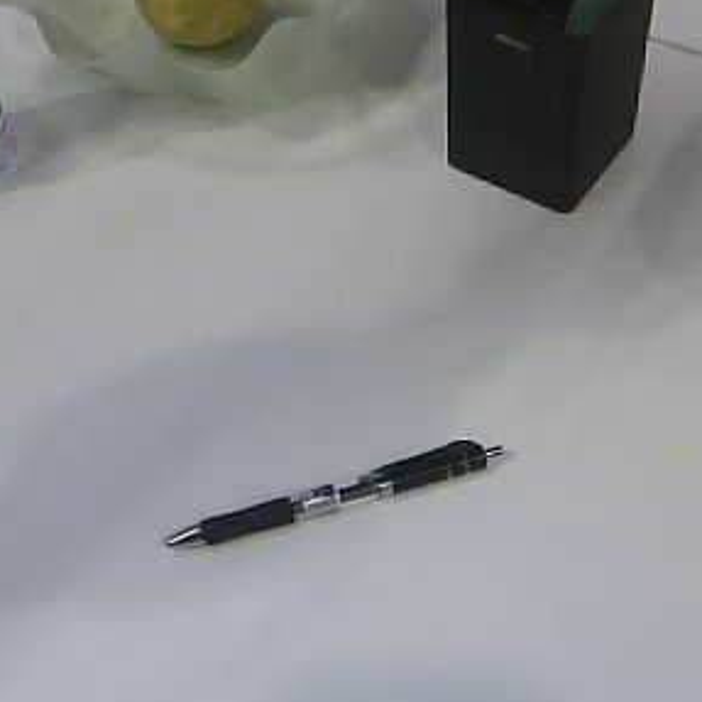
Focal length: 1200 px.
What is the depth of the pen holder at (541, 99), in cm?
59.7
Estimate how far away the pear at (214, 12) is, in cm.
65.6
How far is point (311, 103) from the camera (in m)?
0.656
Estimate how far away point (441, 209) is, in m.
0.610
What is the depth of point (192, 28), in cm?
65.7
